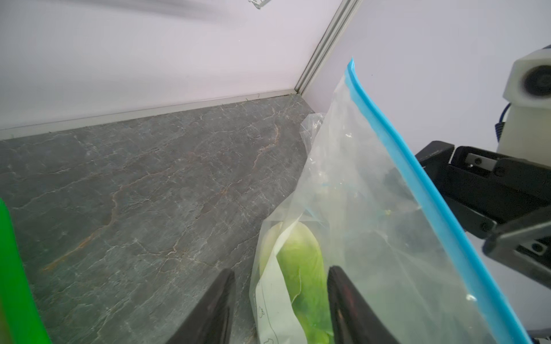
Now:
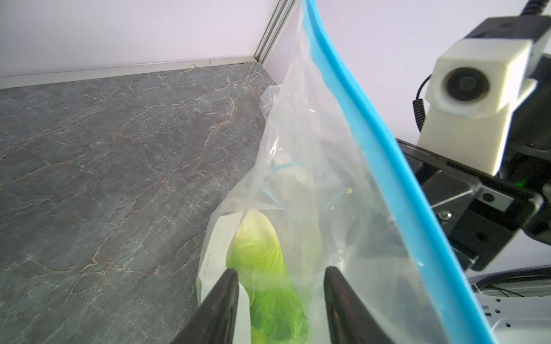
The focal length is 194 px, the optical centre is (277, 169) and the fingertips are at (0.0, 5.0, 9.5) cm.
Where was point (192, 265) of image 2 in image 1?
[243, 265]
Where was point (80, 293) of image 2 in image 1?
[165, 272]
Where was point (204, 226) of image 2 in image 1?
[254, 232]
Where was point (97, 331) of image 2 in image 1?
[175, 304]
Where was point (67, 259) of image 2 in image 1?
[158, 245]
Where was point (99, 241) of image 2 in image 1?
[178, 235]
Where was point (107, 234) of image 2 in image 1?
[183, 230]
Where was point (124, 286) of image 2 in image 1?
[193, 273]
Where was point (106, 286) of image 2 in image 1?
[182, 271]
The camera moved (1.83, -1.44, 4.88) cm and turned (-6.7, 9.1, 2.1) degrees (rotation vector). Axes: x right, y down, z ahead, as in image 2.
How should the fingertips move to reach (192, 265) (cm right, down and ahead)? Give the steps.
Same point in image 1: (243, 265)
Lens distortion: small
Without the rotation = (243, 265) rotated by (6.7, -9.1, -2.1) degrees = (216, 243)
Shift in x = 216 - 192 = 24 px
Pixels from centre = 216 - 277 = -61 px
Depth = (focal length * move right - pixels from centre * move ahead) / shift = (194 * 1.83 - (-61) * 4.88) / 24 = (355.02 - (-297.68)) / 24 = 652.7 / 24 = 27.2 cm
Right of the camera: about -12.0 cm
Down from the camera: about 12.7 cm
Offset = (right, down, depth) - fingertips = (-12.0, 12.7, 27.2) - (0.0, 5.0, 9.5) = (-12.0, 7.7, 17.7) cm
Would closing now pinch that exact spot? no
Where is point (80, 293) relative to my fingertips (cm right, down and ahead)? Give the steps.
Same point in image 1: (165, 272)
Lens distortion: small
Without the rotation = (165, 272) rotated by (6.7, -9.1, -2.1) degrees = (132, 258)
Shift in x = 132 - 80 = 52 px
Pixels from centre = 132 - 277 = -145 px
Depth = (focal length * move right - pixels from centre * move ahead) / shift = (194 * 1.83 - (-145) * 4.88) / 52 = (355.02 - (-707.6)) / 52 = 1062.62 / 52 = 20.4 cm
Right of the camera: about -20.9 cm
Down from the camera: about 12.3 cm
Offset = (right, down, depth) - fingertips = (-20.9, 12.3, 20.4) - (0.0, 5.0, 9.5) = (-20.9, 7.3, 10.9) cm
Would closing now pinch that exact spot? no
